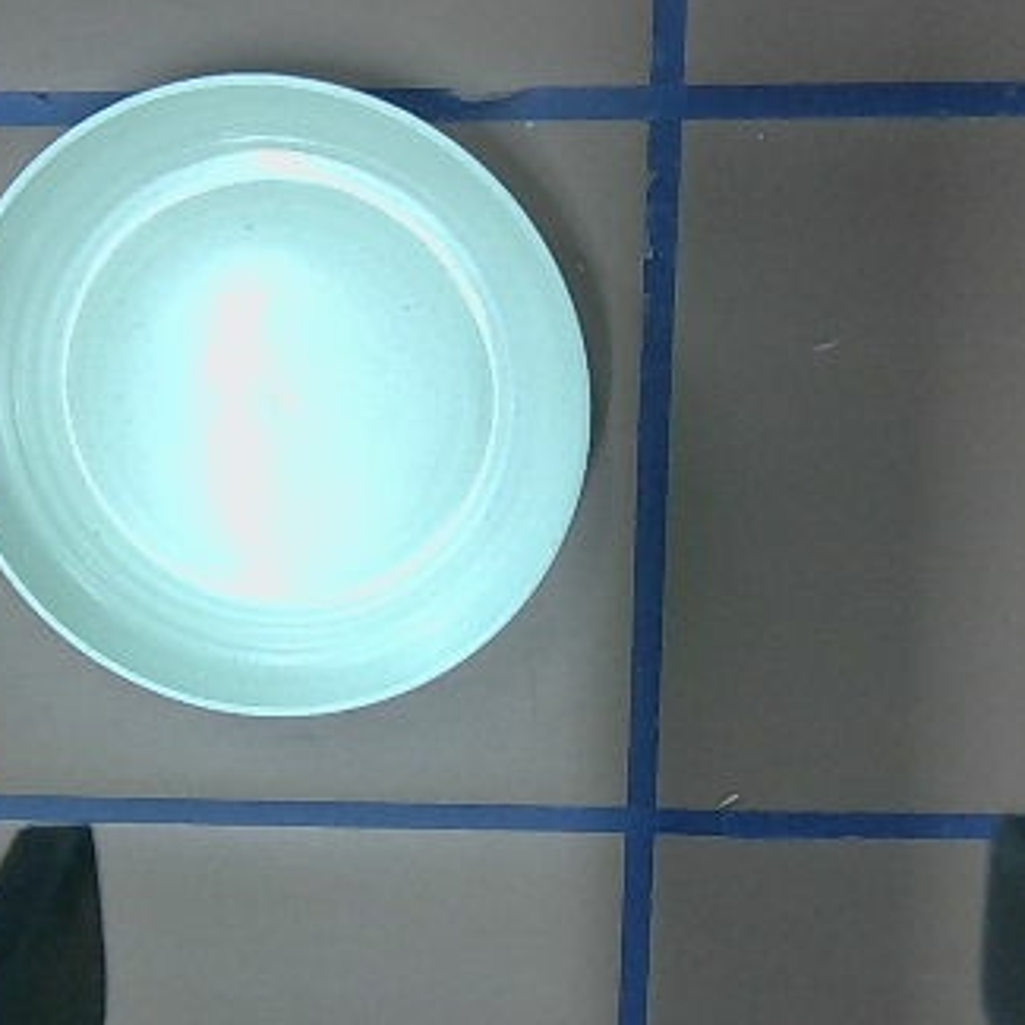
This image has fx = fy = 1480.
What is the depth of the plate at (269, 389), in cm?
46.5
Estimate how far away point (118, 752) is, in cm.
50.8
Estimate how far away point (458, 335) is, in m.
0.452
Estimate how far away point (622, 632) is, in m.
0.483
